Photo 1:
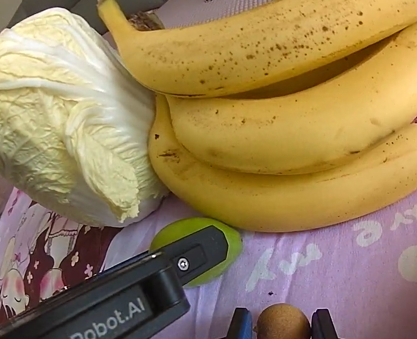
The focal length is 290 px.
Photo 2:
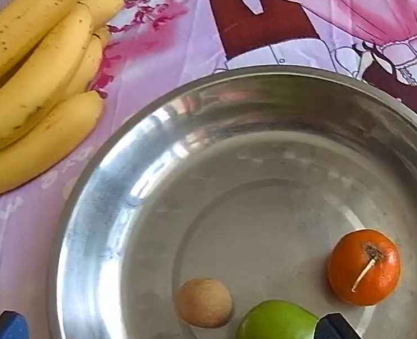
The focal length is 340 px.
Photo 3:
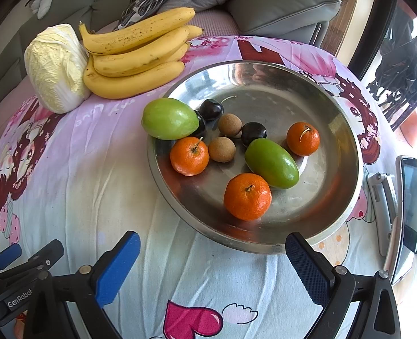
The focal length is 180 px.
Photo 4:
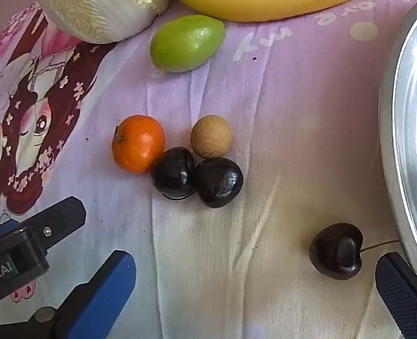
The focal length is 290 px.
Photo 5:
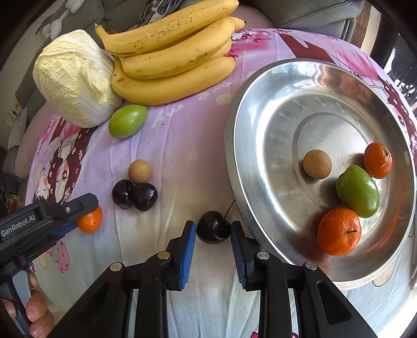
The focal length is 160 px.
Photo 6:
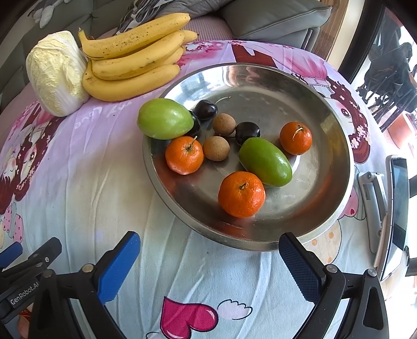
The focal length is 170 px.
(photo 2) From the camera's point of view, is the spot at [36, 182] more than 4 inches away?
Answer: yep
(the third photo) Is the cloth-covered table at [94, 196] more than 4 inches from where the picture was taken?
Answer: yep
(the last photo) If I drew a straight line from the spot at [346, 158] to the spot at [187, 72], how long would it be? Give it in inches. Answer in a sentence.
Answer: Measured in 3D, the distance from the spot at [346, 158] to the spot at [187, 72] is 10.5 inches.
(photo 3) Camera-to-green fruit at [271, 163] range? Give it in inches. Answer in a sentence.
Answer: The distance between the lens and the green fruit at [271, 163] is 5.7 inches.
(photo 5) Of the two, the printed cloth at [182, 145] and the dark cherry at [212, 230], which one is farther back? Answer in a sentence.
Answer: Of the printed cloth at [182, 145] and the dark cherry at [212, 230], the one farther from the camera is the printed cloth.
